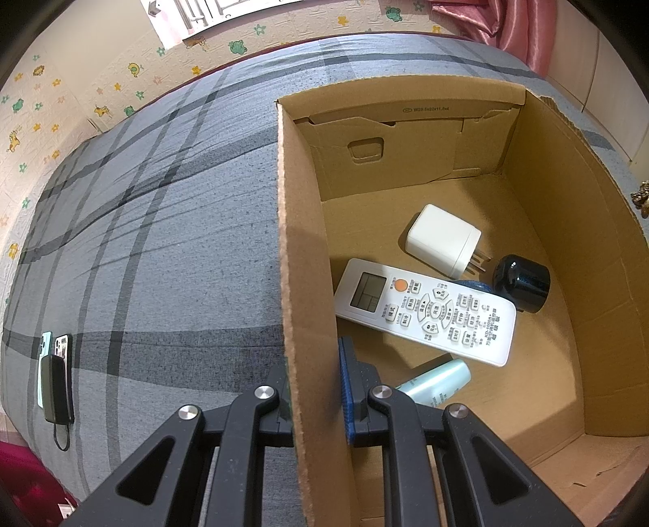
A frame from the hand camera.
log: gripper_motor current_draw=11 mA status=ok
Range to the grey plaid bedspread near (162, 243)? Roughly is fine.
around 266 mm
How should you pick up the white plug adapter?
Grip it by its smooth white body and avoid bending the metal prongs.
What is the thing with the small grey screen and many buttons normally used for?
It is a remote control, used to operate an appliance from a distance.
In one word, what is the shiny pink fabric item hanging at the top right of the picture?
Curtain
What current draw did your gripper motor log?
11 mA
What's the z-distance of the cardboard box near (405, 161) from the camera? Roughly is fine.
around 196 mm
